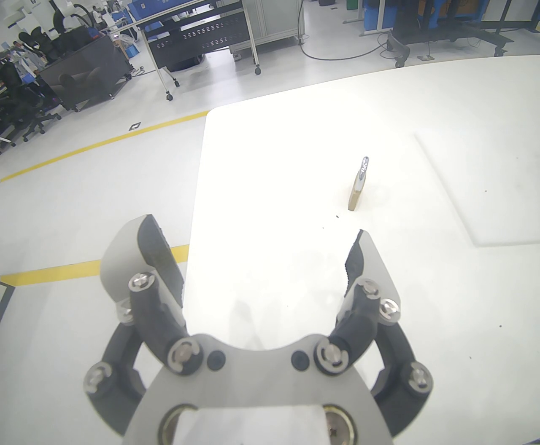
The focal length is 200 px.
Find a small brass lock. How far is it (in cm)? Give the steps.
Pixel: (357, 194)
Edge pixels: (350, 210), (367, 156)
Size in pixels = √((367 - 350)² + (210 - 156)²) = 57 px
Real size ≈ 6.9 cm
Distance from the camera = focal length × real size / size in pixels = 200 × 6.9 / 57 = 24.2 cm
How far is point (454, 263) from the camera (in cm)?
20.7
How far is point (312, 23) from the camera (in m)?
3.08
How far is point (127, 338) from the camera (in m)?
0.08
